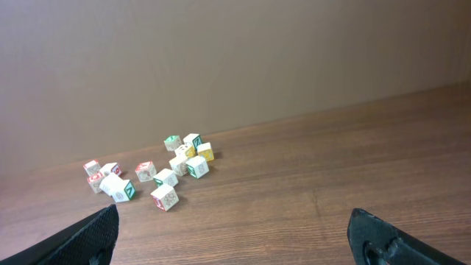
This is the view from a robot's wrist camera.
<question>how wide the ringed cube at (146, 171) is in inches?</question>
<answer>1.5</answer>
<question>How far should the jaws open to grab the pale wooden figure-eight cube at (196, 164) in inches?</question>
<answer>1.6</answer>
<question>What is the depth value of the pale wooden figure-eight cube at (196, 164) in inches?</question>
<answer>18.1</answer>
